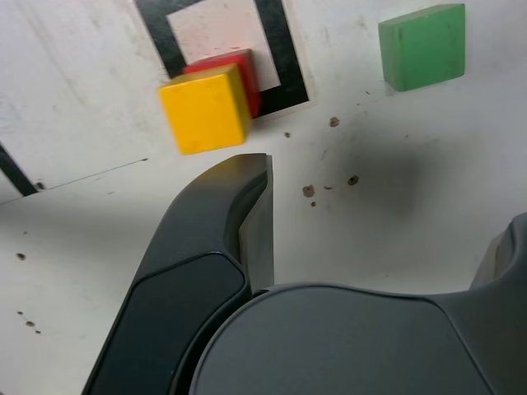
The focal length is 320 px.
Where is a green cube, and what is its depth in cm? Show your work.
Location: (422, 45)
Edges: (380, 52), (464, 43)
Size in the image = √((464 - 380)² + (52 - 43)²) = 84 px
Actual size ≈ 5.1 cm
Depth = focal length · actual size / size in the image = 320 · 5.1 / 84 = 19.4 cm
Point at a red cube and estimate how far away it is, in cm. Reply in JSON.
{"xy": [251, 82], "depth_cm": 21.9}
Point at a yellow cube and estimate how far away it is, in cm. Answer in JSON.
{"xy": [204, 109], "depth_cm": 18.0}
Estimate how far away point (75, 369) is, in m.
0.467
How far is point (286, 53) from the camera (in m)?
0.235
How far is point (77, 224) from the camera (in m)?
0.330
